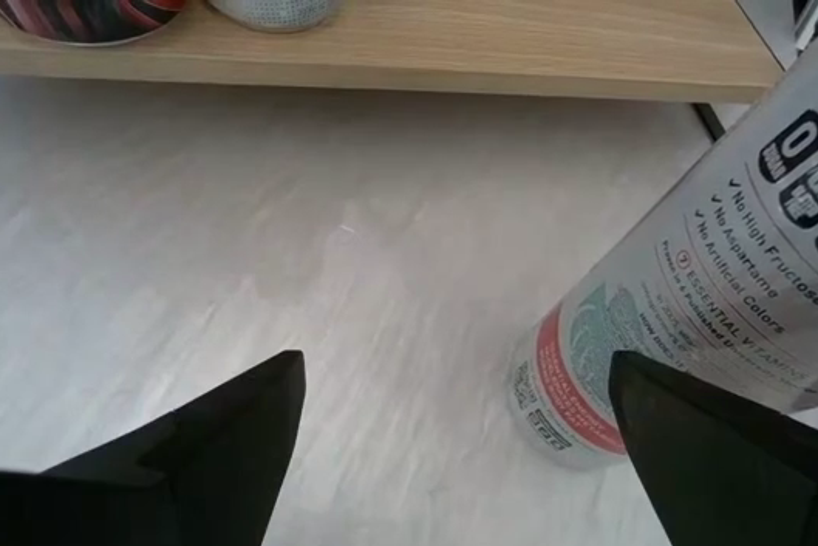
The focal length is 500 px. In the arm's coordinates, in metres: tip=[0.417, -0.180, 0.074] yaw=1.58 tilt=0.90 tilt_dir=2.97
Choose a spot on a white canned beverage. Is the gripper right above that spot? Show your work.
White canned beverage: at (741, 288)
Going straight down, the gripper lands at: (388, 448)
Gap right in the image: about 0.046 m
Gap up in the image: about 0.007 m
Image right, in the arm's axes = (cos(yaw), sin(yaw)) = (cos(1.58), sin(1.58)) = (-0.009, 1.000)
Image up, in the arm's axes = (-sin(yaw), cos(yaw)) = (-1.000, -0.009)
Move = gap right * image right + gap up * image up = 0.046 * (-0.009, 1.000) + 0.007 * (-1.000, -0.009) = (-0.007, 0.046) m
Target = tip + move = (0.417, -0.180) + (-0.007, 0.046) = (0.410, -0.134) m
Length of the move = sqrt((-0.007)^2 + 0.046^2) = 0.047 m
Lined up (within 0.02 m)? 0.047 >= 0.02, so no
